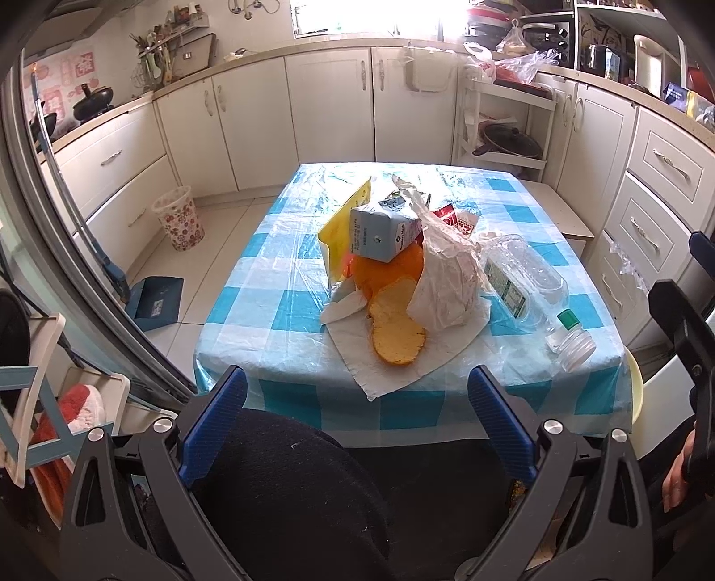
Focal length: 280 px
Query: please estimate depth for the blue-and-white checked tabletop at pixel (x=268, y=250)
[cm] No need to be exact. Return JSON.
Result: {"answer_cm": 36}
Query: Which is the more distant of the spot at (x=187, y=199) and the crumpled white paper bag? Return JSON.
Result: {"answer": "spot at (x=187, y=199)"}
Query: Please determine how far apart the spot at (x=206, y=284) and the pan at pixel (x=505, y=139) are. [cm] No need to be exact. Return JSON.
Result: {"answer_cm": 134}
Query: Farther one, the spot at (x=397, y=153) or the spot at (x=336, y=313)? Return JSON.
Result: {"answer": "spot at (x=397, y=153)"}
Query: depth from camera for the spot at (x=494, y=216)
[cm] No need to be exact. Return JSON.
Result: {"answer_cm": 40}
Query: Find the depth of the blue dustpan. [cm] No need to be exact. Return JSON.
Result: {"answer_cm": 87}
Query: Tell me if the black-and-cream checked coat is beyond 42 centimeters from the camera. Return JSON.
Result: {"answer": null}
